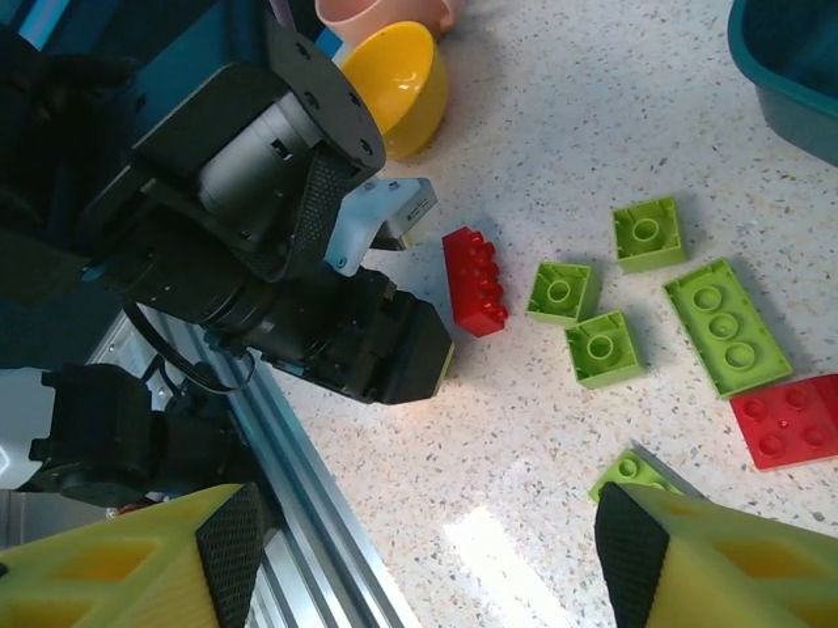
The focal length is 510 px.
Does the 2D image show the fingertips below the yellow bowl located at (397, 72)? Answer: yes
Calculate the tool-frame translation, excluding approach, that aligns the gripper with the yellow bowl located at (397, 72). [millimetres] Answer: left 23 millimetres; up 69 millimetres
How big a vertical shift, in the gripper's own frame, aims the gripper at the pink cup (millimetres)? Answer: up 107 millimetres
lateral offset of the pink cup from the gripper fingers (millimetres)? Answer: left 62 millimetres
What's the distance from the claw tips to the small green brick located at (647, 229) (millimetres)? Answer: 232 millimetres
